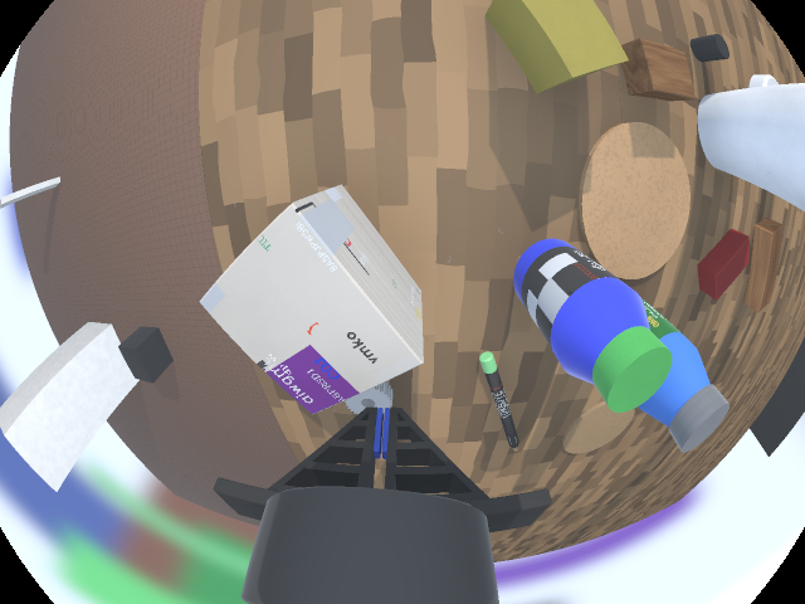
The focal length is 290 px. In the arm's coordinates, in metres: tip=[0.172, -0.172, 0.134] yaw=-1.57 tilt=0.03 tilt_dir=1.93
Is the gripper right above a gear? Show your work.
Gear: at (376, 394)
Spot straight below the gripper: (394, 329)
Gap right in the picture: about -0.012 m
Gap up in the picture: about -0.046 m
Picture right, in the arm's axes = (cos(yaw), sin(yaw)) = (cos(-1.57), sin(-1.57)) = (0.001, -1.000)
Picture up, in the arm's axes = (-sin(yaw), cos(yaw)) = (1.000, 0.001)
Move = gap right * picture right + gap up * picture up = -0.012 * (0.001, -1.000) + (-0.046) * (1.000, 0.001) = (-0.046, 0.012) m
New position = tip + move = (0.172, -0.172) + (-0.046, 0.012) = (0.126, -0.160) m
Distance to move = sqrt((-0.046)^2 + 0.012^2) = 0.048 m
Lined up (within 0.02 m)? 0.048 >= 0.02, so no
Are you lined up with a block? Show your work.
Block: at (556, 39)
Spot straight below the gripper: (394, 329)
Gap right in the picture: about 0.070 m
Gap up in the picture: about 0.155 m
Picture right, in the arm's axes = (cos(yaw), sin(yaw)) = (cos(-1.57), sin(-1.57)) = (0.001, -1.000)
Picture up, in the arm's axes = (-sin(yaw), cos(yaw)) = (1.000, 0.001)
Move = gap right * picture right + gap up * picture up = 0.070 * (0.001, -1.000) + 0.155 * (1.000, 0.001) = (0.155, -0.070) m
New position = tip + move = (0.172, -0.172) + (0.155, -0.070) = (0.327, -0.242) m
Distance to move = sqrt(0.155^2 + (-0.070)^2) = 0.170 m
Lined up (within 0.02 m)? 0.170 >= 0.02, so no
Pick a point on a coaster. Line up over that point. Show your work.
Coaster: at (634, 200)
Spot straight below the gripper: (394, 329)
Gap right in the picture: about 0.146 m
Gap up in the picture: about 0.090 m
Picture right, in the arm's axes = (cos(yaw), sin(yaw)) = (cos(-1.57), sin(-1.57)) = (0.001, -1.000)
Picture up, in the arm's axes = (-sin(yaw), cos(yaw)) = (1.000, 0.001)
Move = gap right * picture right + gap up * picture up = 0.146 * (0.001, -1.000) + 0.090 * (1.000, 0.001) = (0.090, -0.146) m
New position = tip + move = (0.172, -0.172) + (0.090, -0.146) = (0.262, -0.318) m
Distance to move = sqrt(0.090^2 + (-0.146)^2) = 0.172 m
Already lined up (within 0.02 m)? 0.172 >= 0.02, so no
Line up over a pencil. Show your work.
Pencil: at (499, 398)
Spot straight below the gripper: (394, 329)
Gap right in the picture: about 0.075 m
Gap up in the picture: about -0.054 m
Picture right, in the arm's axes = (cos(yaw), sin(yaw)) = (cos(-1.57), sin(-1.57)) = (0.001, -1.000)
Picture up, in the arm's axes = (-sin(yaw), cos(yaw)) = (1.000, 0.001)
Move = gap right * picture right + gap up * picture up = 0.075 * (0.001, -1.000) + (-0.054) * (1.000, 0.001) = (-0.054, -0.075) m
New position = tip + move = (0.172, -0.172) + (-0.054, -0.075) = (0.118, -0.247) m
Distance to move = sqrt((-0.054)^2 + (-0.075)^2) = 0.092 m
Already lined up (within 0.02 m)? 0.092 >= 0.02, so no
